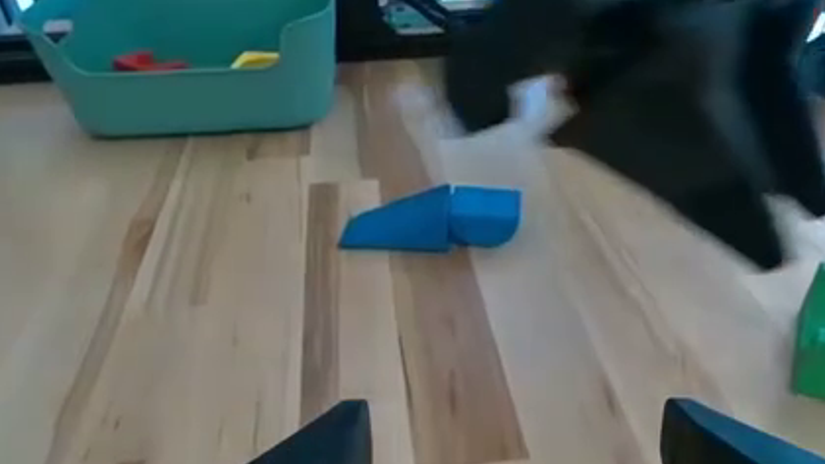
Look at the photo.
1. Report the distance the blue block located at (484, 205) lies ahead of the fingertips along the gripper's heading. Give it in mm.
246
